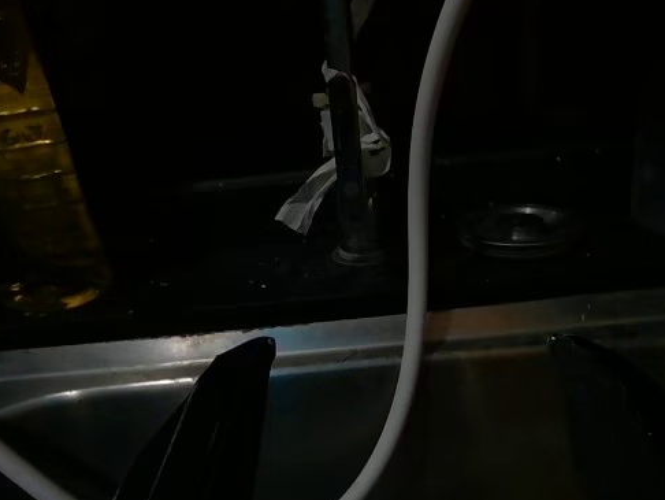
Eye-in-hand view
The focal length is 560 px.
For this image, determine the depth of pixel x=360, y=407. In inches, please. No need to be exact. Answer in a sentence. Pixel x=360, y=407 sits 13 inches from the camera.
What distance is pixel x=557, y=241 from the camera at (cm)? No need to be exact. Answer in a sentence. In this image, the depth of pixel x=557, y=241 is roughly 33 centimeters.
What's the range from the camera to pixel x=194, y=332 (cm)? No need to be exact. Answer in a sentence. In this image, the depth of pixel x=194, y=332 is roughly 34 centimeters.
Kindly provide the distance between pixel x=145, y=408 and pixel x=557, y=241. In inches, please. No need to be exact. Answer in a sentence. Going straight from pixel x=145, y=408 to pixel x=557, y=241 covers 10 inches.
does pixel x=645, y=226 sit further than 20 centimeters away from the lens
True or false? True
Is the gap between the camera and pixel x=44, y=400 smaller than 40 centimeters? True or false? True
